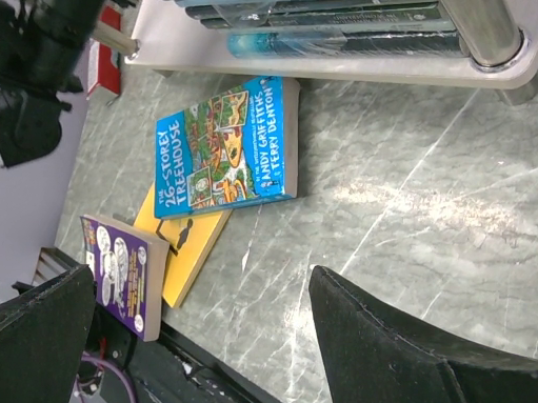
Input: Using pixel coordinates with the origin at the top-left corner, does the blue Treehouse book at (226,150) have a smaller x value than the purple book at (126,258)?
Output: no
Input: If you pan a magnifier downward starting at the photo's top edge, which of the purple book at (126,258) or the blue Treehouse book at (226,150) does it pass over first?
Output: the blue Treehouse book
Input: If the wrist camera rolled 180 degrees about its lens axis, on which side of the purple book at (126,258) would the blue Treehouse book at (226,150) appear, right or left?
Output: left
